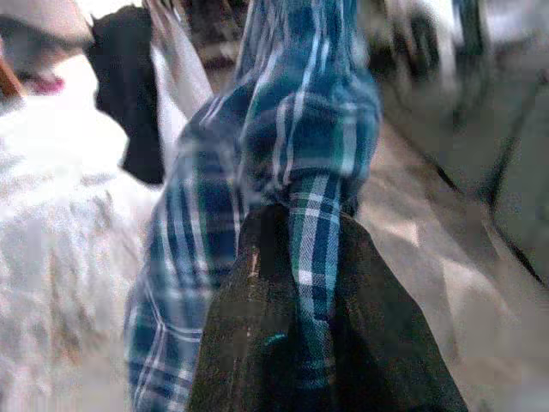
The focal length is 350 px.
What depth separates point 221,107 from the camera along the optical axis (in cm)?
13.5

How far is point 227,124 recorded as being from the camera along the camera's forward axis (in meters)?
0.13

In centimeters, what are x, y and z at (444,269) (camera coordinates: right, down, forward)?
(51.9, 20.1, 106.9)

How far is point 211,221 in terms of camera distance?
11.9 cm

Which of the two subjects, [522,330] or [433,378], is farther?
[522,330]

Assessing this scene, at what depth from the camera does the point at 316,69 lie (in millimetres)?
94

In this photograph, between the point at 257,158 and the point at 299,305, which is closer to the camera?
the point at 299,305

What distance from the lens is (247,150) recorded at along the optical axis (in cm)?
9.4

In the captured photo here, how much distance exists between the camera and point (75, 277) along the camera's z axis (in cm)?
113.6

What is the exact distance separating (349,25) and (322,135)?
0.05 m

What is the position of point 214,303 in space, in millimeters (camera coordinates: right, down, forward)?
(-12, 18, 65)

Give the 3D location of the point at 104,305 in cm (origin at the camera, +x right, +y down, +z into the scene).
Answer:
(-53.2, 30.7, 105.7)

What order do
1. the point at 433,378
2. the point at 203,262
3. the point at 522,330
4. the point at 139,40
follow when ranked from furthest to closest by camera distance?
the point at 522,330, the point at 139,40, the point at 203,262, the point at 433,378

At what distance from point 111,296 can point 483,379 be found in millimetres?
1066

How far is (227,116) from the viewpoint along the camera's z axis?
5.16 inches

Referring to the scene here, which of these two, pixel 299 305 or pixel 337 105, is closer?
pixel 299 305

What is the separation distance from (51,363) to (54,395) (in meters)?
0.09

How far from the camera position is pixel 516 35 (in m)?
0.92

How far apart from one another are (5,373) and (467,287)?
1.32 metres

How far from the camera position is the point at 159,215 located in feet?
0.43

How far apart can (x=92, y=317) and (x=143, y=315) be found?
3.518ft

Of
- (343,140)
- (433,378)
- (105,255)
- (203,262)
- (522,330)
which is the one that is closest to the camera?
(433,378)

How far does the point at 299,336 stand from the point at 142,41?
1.854ft
